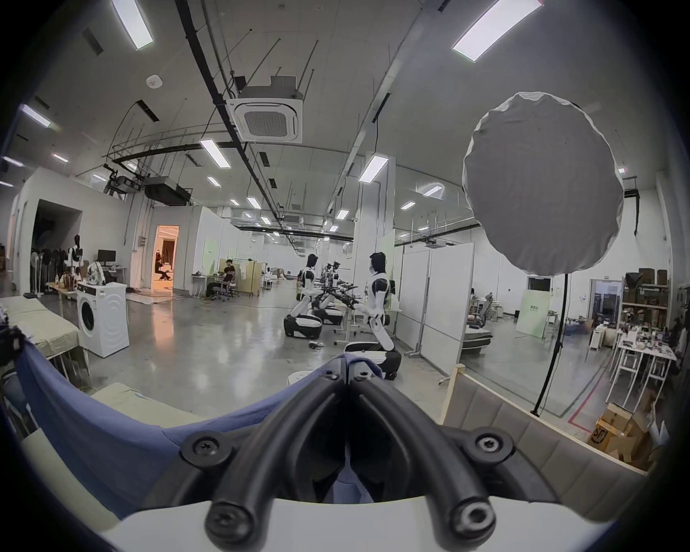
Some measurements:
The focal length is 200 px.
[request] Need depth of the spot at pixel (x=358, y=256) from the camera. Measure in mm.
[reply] 6147mm.
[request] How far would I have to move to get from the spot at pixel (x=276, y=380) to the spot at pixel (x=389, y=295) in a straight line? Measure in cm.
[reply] 171.4cm.
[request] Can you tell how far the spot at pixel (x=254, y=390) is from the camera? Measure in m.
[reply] 1.785m.
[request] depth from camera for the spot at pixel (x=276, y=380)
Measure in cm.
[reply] 209.5cm.
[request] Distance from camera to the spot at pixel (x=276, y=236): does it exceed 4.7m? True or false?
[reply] True.
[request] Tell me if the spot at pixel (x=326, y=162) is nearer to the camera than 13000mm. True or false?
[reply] True.
